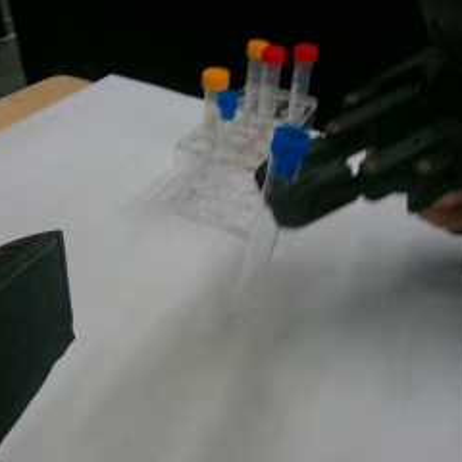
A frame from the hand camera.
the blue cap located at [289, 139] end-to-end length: 1 inch
